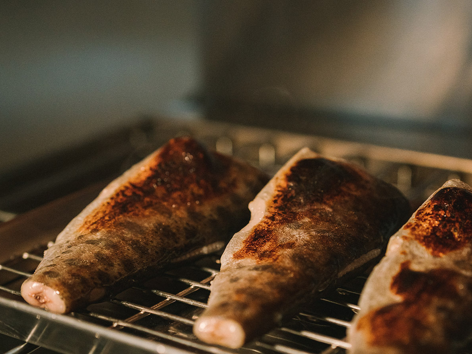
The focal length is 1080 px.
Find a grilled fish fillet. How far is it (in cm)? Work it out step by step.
Position in the image: (145, 223)
Edge pixels: (23, 297), (245, 163)
Size in the image = sqrt((245 - 23)^2 + (297 - 163)^2) = 259 px
True size: about 11.5 cm
Distance = focal length * true size / size in the image = 1080 * 11.5 / 259 = 48.0 cm
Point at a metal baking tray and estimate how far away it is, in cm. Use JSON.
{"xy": [311, 335], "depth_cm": 41.0}
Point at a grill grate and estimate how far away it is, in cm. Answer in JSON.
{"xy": [321, 344], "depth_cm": 42.2}
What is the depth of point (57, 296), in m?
0.421
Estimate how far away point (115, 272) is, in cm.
44.7
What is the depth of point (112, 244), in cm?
45.7
